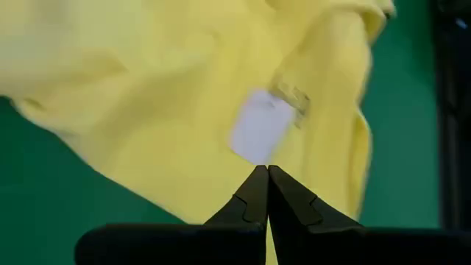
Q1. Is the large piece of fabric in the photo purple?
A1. No, it is yellow.

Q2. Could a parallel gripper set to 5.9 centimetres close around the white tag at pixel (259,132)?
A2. yes

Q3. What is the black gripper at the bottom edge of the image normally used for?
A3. It is normally used for grasping and holding objects.

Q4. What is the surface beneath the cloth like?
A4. The cloth is lying on a plain green surface.

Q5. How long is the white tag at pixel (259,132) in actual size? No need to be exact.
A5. I make the white tag at pixel (259,132) about 5 centimetres.

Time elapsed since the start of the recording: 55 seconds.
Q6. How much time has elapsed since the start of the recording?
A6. 55 seconds.

